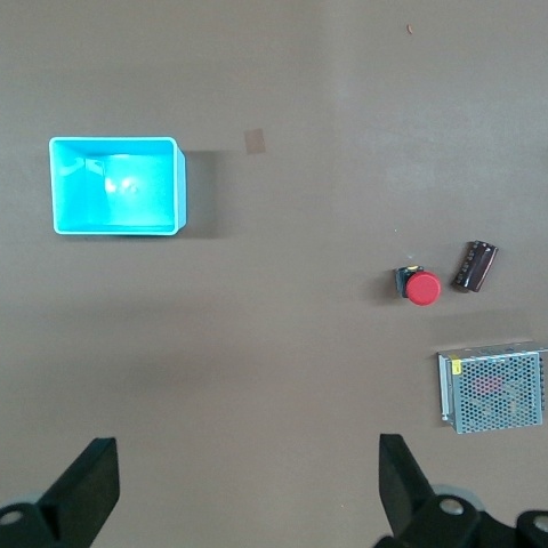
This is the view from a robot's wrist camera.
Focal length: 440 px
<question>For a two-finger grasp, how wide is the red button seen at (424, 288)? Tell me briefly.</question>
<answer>The real width of the red button seen at (424, 288) is roughly 4.0 cm.</answer>
